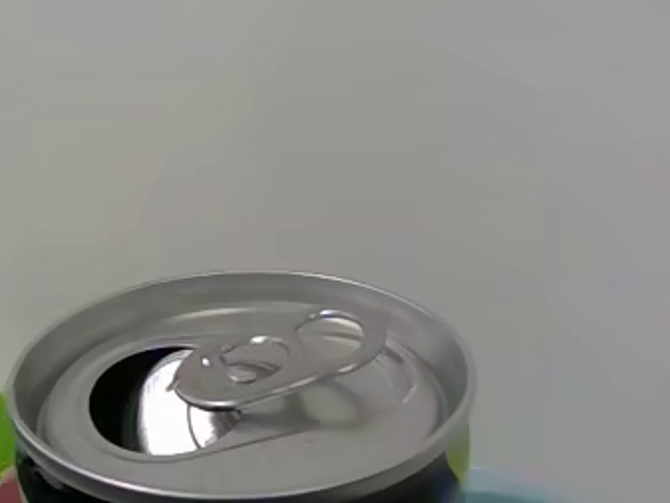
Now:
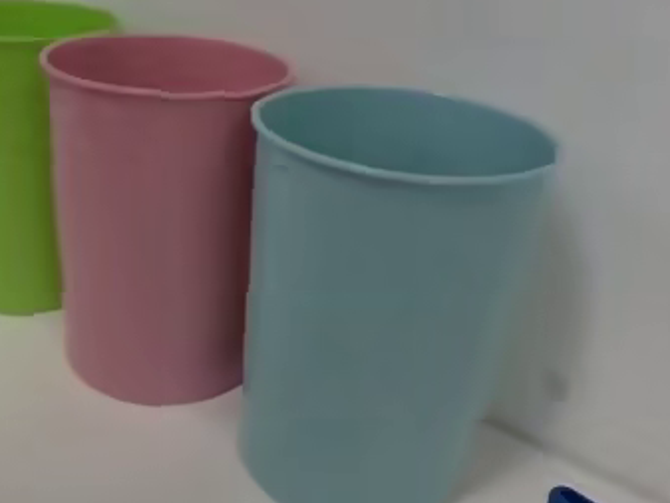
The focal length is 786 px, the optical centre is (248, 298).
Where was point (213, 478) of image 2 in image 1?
out of view
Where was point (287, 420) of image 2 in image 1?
out of view
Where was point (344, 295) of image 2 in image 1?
out of view
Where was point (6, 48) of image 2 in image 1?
out of view
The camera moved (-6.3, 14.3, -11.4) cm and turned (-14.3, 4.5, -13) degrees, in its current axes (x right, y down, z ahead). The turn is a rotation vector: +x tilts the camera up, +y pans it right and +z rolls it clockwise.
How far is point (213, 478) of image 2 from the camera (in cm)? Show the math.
Same point in image 1: out of view, so can't triangulate
Depth: about 48.3 cm
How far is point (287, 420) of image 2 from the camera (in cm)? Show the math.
Same point in image 1: out of view, so can't triangulate
Depth: about 45.0 cm
